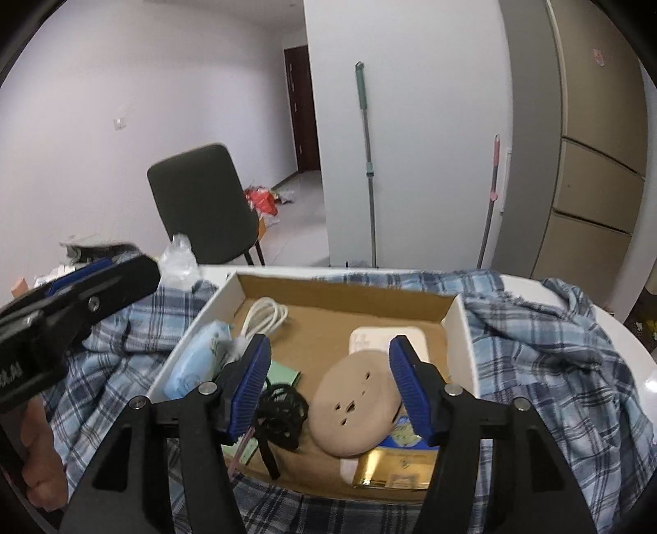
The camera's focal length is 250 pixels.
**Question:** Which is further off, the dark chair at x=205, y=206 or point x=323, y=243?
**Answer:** Point x=323, y=243

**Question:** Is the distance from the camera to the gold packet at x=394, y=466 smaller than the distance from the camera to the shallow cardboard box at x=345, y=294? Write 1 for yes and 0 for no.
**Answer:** 1

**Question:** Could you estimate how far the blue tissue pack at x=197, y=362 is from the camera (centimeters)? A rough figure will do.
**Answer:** 16 centimeters

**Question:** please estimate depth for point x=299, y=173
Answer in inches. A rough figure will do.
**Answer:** 151 inches

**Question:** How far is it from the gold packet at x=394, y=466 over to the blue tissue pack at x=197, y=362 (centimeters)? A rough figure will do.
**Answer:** 15 centimeters

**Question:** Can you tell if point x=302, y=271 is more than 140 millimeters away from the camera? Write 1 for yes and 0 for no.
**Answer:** 1

